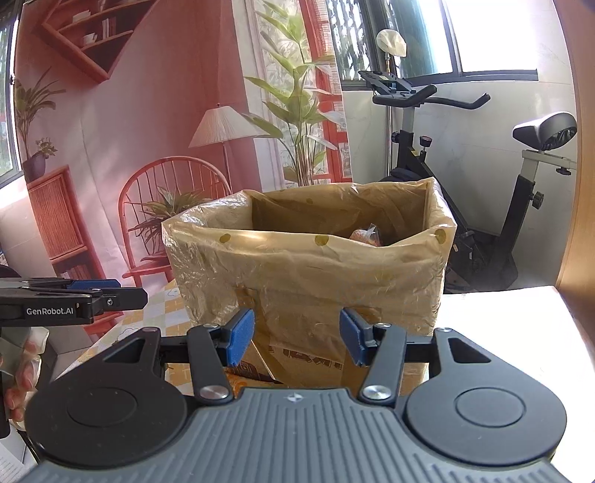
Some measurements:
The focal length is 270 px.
From the viewpoint of this photo, the point at (243, 15) is 72cm away.
The depth at the exercise bike at (518, 207) is 66cm.
Relative to the camera, the point at (313, 167) sits at a depth of 102cm.
